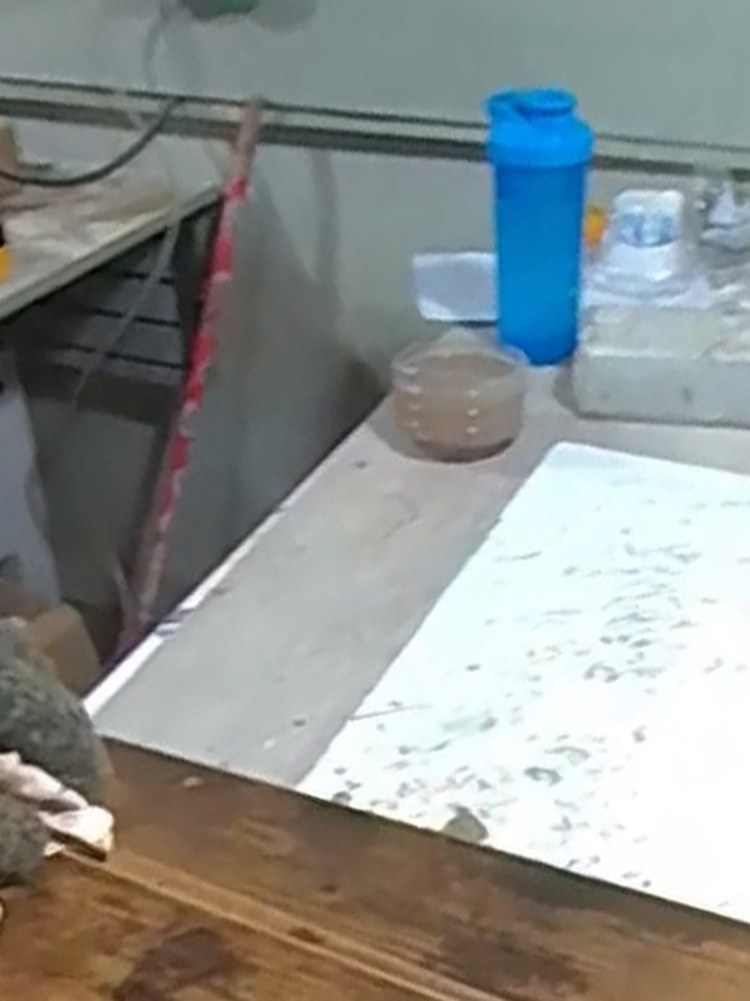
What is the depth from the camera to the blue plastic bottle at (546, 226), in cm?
114.3
